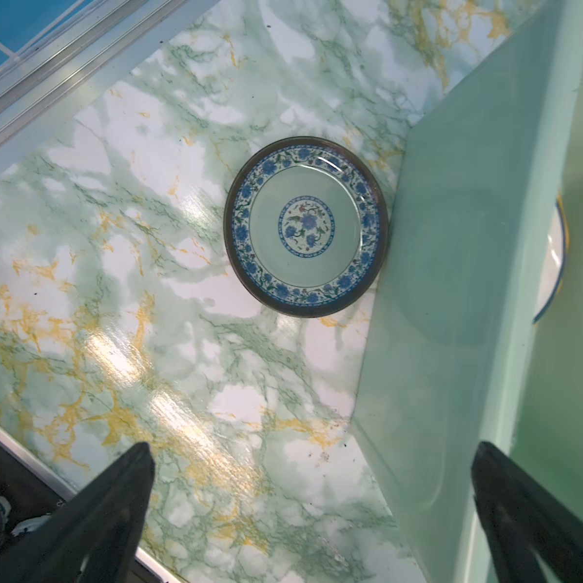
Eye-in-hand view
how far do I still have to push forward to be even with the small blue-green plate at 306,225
It's 9.3 inches.
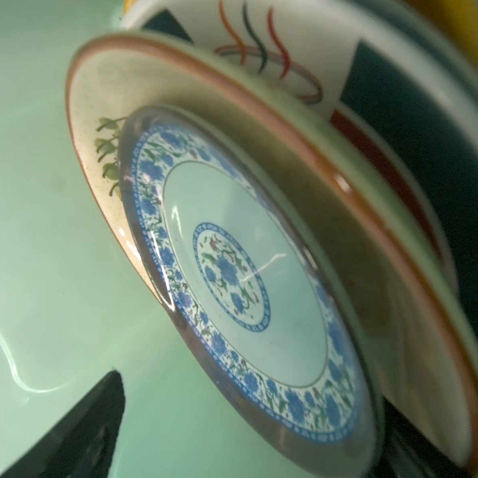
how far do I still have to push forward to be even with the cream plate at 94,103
It's 1.9 inches.
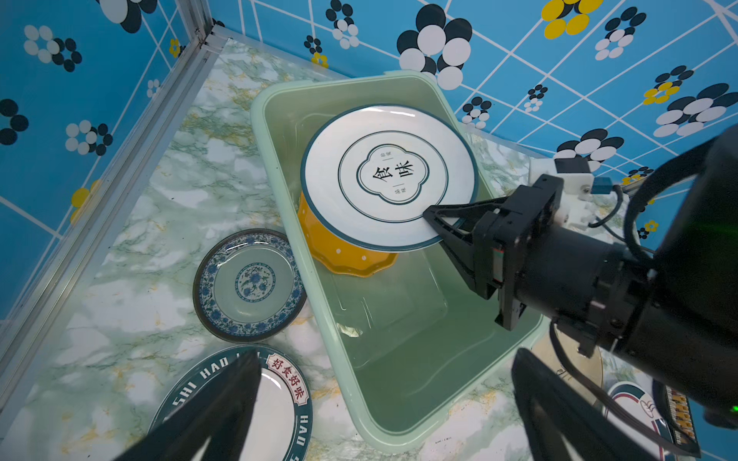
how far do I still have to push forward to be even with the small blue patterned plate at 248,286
It's 9.4 inches.
